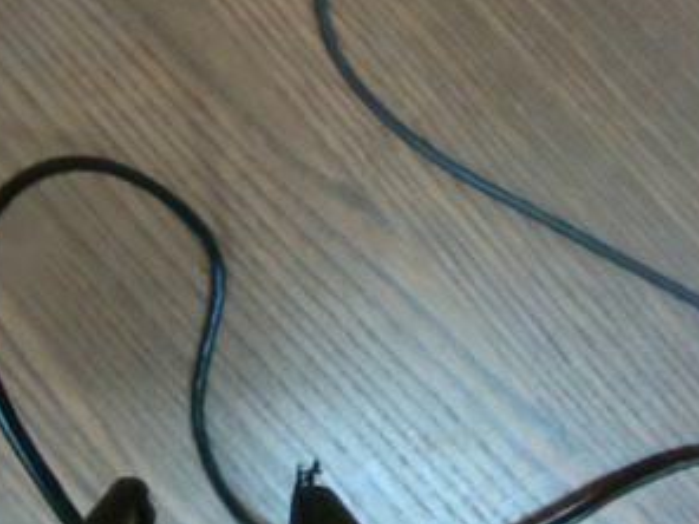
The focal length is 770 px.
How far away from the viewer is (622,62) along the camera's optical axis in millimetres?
300

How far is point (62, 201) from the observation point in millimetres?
261

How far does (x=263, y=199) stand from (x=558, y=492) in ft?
0.484

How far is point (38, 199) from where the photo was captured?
260 mm

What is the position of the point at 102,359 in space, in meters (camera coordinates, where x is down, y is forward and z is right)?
(0.035, 0.261, -0.087)

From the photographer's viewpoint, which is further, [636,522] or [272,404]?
[636,522]

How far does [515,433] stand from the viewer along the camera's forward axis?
11.23 inches

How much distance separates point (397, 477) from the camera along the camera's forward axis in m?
0.278

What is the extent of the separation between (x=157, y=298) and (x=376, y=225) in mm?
83

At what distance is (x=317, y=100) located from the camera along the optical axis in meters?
0.279

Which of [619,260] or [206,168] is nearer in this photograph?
[206,168]

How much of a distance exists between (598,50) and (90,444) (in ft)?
0.765

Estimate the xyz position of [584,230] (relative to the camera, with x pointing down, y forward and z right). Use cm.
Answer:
(-1.2, 29.4, 8.3)

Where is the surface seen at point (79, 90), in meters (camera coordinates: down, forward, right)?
(-0.062, 0.264, -0.097)

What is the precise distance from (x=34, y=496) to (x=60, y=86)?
14.6cm

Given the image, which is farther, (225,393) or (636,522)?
(636,522)

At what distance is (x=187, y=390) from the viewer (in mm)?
266

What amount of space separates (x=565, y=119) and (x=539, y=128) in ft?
0.034

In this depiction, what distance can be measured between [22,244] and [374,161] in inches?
5.09

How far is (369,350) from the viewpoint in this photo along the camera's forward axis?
27.8 cm

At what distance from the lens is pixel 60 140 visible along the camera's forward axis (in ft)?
0.859
